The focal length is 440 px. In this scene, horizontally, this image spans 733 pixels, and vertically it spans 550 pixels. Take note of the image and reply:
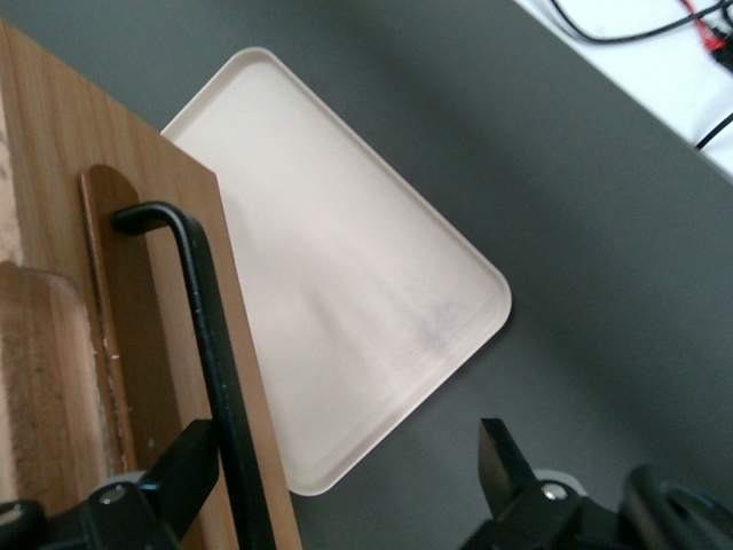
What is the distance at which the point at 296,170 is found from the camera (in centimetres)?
44.3

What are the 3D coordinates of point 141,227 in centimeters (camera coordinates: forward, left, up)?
(16.7, 8.8, 1.8)

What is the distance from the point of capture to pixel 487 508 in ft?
1.23

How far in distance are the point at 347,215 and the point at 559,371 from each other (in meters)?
0.24

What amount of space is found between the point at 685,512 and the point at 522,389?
30.4 cm

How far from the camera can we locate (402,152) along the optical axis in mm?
422

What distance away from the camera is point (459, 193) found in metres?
0.41

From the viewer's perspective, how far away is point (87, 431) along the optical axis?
5.14 inches

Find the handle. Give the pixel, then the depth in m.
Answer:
[212, 344], 0.147 m

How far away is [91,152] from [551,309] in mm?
347

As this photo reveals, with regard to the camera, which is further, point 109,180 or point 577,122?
point 577,122

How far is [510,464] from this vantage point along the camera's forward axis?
0.11 m

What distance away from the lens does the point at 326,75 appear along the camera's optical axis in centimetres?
44.7

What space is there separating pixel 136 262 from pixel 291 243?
26.7 cm

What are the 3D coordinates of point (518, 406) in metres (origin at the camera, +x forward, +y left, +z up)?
(0.378, -0.126, -0.112)

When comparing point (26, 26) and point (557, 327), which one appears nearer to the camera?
point (557, 327)

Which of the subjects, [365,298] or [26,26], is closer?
[365,298]

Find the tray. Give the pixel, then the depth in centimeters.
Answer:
(344, 264), 42.2 centimeters

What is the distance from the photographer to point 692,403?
0.35m
